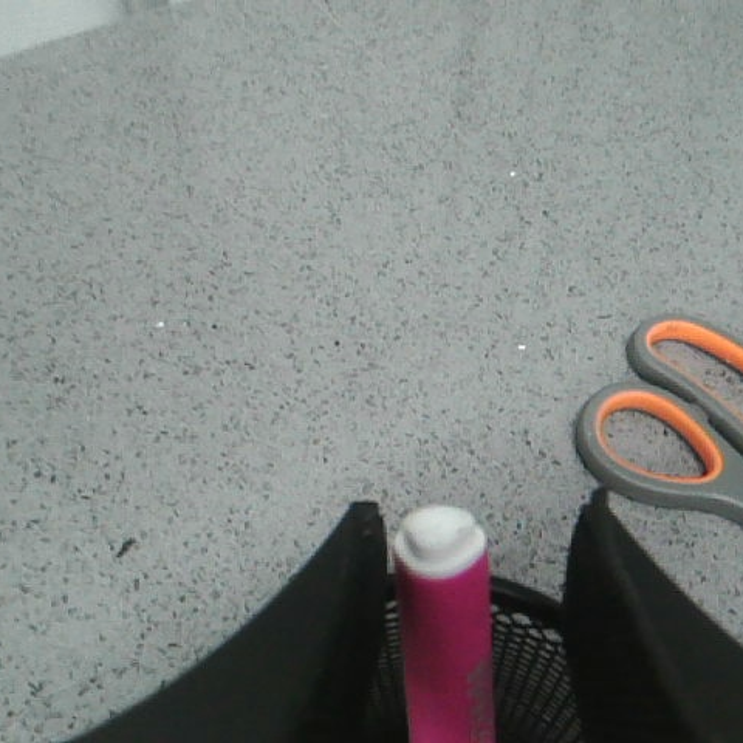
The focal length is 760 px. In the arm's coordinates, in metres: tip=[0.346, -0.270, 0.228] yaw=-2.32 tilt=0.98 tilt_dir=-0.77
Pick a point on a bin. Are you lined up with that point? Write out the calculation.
Bin: pixel (527, 667)
Going straight down, the gripper lands at: (475, 573)
Error right in the image: about 0.012 m
Error up in the image: about -0.007 m
Image right, in the arm's axes = (cos(yaw), sin(yaw)) = (cos(-2.32), sin(-2.32)) = (-0.681, -0.732)
Image up, in the arm's axes = (-sin(yaw), cos(yaw)) = (0.732, -0.681)
Move = error right * image right + error up * image up = 0.012 * (-0.681, -0.732) + (-0.007) * (0.732, -0.681) = (-0.013, -0.004) m
Goal = tip + move = (0.346, -0.270) + (-0.013, -0.004) = (0.333, -0.274) m
Distance to move = sqrt((-0.013)^2 + (-0.004)^2) = 0.014 m
Lined up (within 0.02 m)? 0.014 < 0.02, so yes
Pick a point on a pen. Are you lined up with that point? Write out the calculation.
Pen: pixel (445, 635)
Going straight down, the gripper lands at: (475, 573)
Error right in the image: about -0.004 m
Error up in the image: about -0.007 m
Image right, in the arm's axes = (cos(yaw), sin(yaw)) = (cos(-2.32), sin(-2.32)) = (-0.681, -0.732)
Image up, in the arm's axes = (-sin(yaw), cos(yaw)) = (0.732, -0.681)
Move = error right * image right + error up * image up = -0.004 * (-0.681, -0.732) + (-0.007) * (0.732, -0.681) = (-0.002, 0.008) m
Goal = tip + move = (0.346, -0.270) + (-0.002, 0.008) = (0.344, -0.262) m
Distance to move = sqrt((-0.002)^2 + 0.008^2) = 0.008 m
Lined up (within 0.02 m)? 0.008 < 0.02, so yes
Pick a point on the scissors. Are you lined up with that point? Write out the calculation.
Scissors: pixel (728, 449)
Going straight down, the gripper lands at: (475, 573)
Error right in the image: about 0.090 m
Error up in the image: about 0.081 m
Image right, in the arm's axes = (cos(yaw), sin(yaw)) = (cos(-2.32), sin(-2.32)) = (-0.681, -0.732)
Image up, in the arm's axes = (-sin(yaw), cos(yaw)) = (0.732, -0.681)
Move = error right * image right + error up * image up = 0.090 * (-0.681, -0.732) + 0.081 * (0.732, -0.681) = (-0.002, -0.121) m
Goal = tip + move = (0.346, -0.270) + (-0.002, -0.121) = (0.344, -0.391) m
Distance to move = sqrt((-0.002)^2 + (-0.121)^2) = 0.121 m
Lined up (within 0.02 m)? 0.121 >= 0.02, so no
